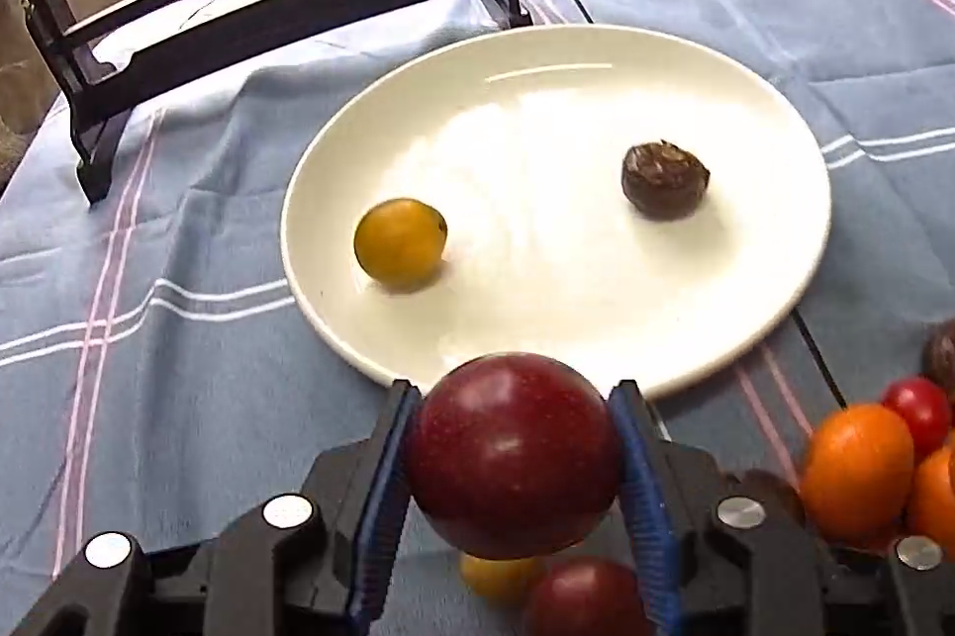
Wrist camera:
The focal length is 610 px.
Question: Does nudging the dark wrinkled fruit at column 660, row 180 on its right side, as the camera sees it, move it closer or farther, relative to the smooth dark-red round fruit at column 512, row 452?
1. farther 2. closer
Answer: 2

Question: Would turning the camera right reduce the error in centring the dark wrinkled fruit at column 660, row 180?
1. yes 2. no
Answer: 1

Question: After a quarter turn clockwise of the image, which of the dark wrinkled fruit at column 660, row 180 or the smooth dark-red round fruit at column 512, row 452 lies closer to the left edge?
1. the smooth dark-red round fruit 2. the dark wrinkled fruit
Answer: 1

